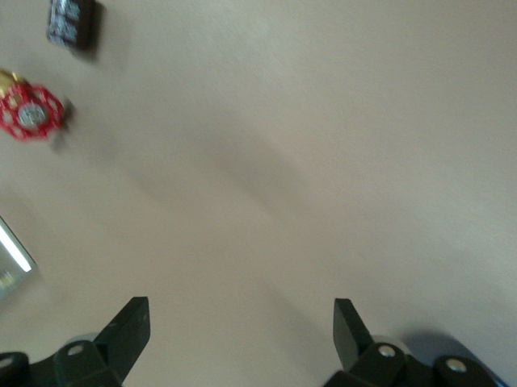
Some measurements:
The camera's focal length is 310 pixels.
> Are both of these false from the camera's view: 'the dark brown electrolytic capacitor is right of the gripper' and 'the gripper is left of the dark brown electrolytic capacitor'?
yes
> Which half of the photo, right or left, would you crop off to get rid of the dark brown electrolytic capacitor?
left
